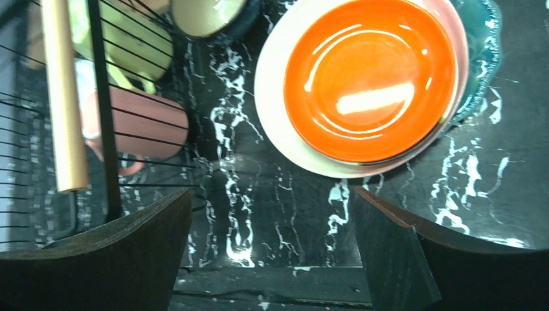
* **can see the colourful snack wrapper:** NO
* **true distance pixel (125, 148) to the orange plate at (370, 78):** 276 mm
